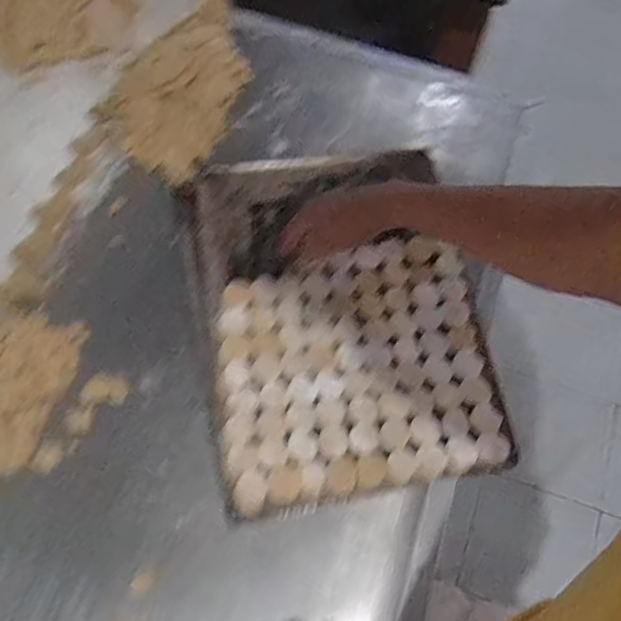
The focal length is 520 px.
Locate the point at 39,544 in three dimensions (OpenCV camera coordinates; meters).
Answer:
(-0.283, 0.245, 0.540)

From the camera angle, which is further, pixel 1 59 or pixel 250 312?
pixel 1 59

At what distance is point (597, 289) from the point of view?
0.435m

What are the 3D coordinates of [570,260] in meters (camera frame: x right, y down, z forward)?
(0.217, -0.041, 0.433)

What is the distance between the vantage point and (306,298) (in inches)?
24.69

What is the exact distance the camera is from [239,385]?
0.586 metres

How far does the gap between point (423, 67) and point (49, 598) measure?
870 millimetres

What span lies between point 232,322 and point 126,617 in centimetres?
32.8

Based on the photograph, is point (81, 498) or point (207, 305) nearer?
point (81, 498)

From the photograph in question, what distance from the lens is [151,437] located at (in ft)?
1.922

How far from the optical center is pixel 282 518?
0.546 m

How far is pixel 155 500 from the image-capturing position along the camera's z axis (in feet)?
1.833

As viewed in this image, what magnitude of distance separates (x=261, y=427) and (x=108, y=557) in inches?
8.16

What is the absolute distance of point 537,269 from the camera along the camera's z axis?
18.09 inches

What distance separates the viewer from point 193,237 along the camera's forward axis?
702 millimetres

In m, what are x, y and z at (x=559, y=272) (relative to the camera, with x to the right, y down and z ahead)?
(0.215, -0.032, 0.450)

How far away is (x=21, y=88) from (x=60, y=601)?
683 mm

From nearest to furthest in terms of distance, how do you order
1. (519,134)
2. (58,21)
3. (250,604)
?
(250,604) < (58,21) < (519,134)

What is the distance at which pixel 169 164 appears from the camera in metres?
0.743

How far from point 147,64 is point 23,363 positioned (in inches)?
18.21

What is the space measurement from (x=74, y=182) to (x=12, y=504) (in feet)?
1.347

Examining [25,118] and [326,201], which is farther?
[25,118]

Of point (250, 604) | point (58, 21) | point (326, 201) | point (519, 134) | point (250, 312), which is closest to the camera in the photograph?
point (250, 604)
